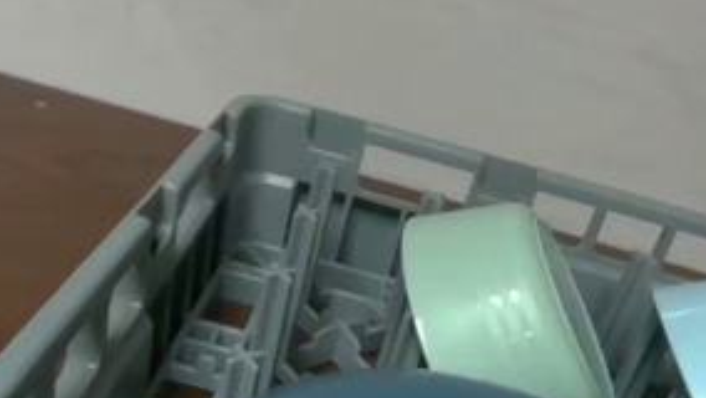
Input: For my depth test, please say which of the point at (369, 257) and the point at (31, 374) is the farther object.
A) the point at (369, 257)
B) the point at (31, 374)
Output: A
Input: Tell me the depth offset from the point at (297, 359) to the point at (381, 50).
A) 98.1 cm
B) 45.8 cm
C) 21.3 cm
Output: C
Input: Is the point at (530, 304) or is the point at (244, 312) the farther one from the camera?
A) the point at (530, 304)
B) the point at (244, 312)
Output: B
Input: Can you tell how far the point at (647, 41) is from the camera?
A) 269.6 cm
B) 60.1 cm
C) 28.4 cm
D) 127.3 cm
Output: B
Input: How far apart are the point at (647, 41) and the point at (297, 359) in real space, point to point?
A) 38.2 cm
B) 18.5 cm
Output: A
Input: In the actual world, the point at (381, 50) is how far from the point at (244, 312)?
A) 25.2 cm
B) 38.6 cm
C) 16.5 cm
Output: A
